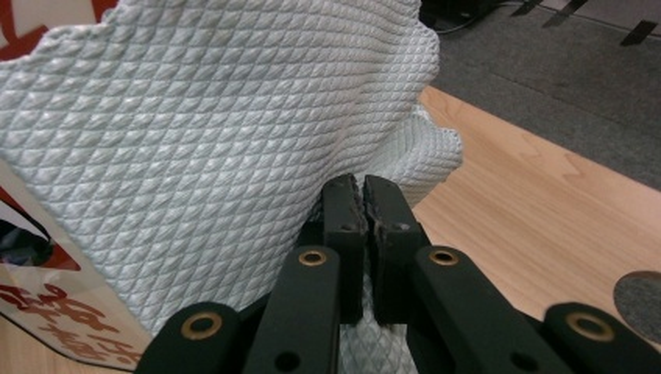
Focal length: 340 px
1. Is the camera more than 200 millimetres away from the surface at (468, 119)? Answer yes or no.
Yes.
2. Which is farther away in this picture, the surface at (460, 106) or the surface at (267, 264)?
The surface at (460, 106).
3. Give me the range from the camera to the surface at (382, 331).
About 80 millimetres.
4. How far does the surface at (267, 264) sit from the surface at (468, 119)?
About 317 millimetres.
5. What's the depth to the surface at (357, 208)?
About 88 millimetres.
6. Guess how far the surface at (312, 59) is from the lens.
About 82 millimetres.
